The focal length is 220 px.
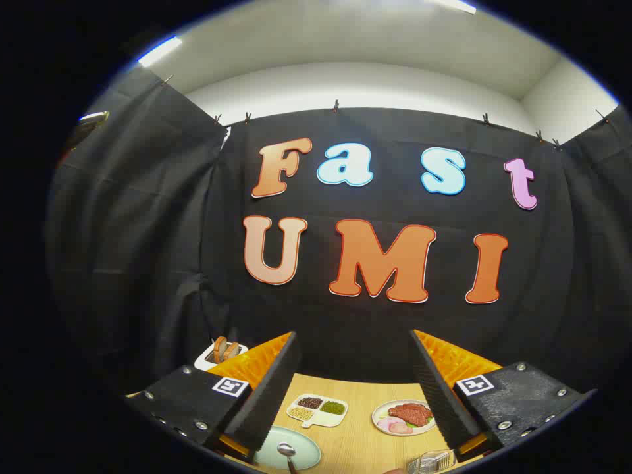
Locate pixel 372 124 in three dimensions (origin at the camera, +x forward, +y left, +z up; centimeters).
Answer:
(81.6, -22.3, 57.8)

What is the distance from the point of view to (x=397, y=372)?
2.143 feet

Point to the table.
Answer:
[351,435]

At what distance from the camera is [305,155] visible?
2.923 ft

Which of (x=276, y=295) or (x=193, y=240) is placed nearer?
(x=276, y=295)

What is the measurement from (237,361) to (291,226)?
770 millimetres

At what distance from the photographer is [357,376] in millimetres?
709

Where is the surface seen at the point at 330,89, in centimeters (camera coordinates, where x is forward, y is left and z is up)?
(96.4, -2.6, 97.3)

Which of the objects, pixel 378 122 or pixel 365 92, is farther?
pixel 365 92

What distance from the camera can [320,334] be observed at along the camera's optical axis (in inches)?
30.84

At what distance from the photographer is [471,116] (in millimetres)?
700

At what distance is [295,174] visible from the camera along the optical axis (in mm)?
889

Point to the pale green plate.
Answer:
[306,450]

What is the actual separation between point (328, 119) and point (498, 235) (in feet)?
3.088

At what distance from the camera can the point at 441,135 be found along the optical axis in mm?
707

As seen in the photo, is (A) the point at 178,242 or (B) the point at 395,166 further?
(A) the point at 178,242

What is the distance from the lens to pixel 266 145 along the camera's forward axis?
98.1 cm

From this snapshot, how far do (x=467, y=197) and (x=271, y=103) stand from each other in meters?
1.234

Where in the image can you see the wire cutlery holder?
(433,461)

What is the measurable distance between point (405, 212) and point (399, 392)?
2.452 ft
